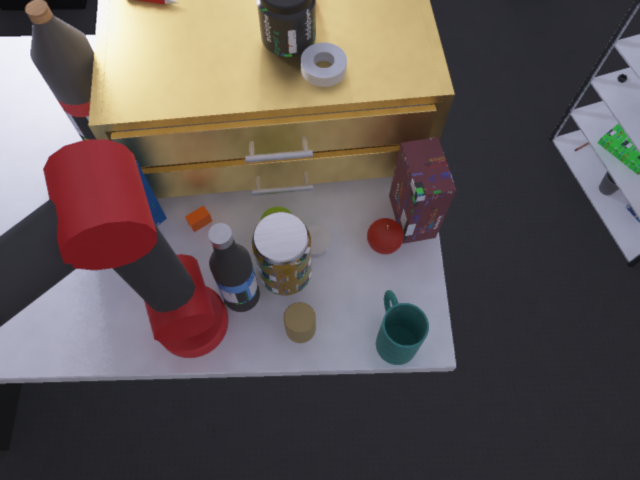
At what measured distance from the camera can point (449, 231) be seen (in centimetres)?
202.4

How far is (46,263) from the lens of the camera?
517 millimetres

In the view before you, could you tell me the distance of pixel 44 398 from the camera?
1769 mm

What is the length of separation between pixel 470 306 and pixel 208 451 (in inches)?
37.75

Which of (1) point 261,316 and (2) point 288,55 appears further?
(1) point 261,316

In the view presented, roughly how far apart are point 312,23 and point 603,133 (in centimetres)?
154.3

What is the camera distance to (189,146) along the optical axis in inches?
34.08

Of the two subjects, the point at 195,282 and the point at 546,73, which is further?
the point at 546,73

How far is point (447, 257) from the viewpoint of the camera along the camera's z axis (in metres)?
1.98

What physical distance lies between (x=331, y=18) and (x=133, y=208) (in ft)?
1.77

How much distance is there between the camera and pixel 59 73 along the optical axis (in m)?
0.84

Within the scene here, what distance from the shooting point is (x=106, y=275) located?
95.0cm

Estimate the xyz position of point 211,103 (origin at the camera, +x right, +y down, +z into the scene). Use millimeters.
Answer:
(-160, -201, 832)

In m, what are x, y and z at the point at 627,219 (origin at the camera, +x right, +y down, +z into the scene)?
(1.108, -0.074, 2.039)

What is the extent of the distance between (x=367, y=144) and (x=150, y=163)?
34.7 cm

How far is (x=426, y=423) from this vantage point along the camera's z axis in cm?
174.1

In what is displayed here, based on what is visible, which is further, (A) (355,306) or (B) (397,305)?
(A) (355,306)
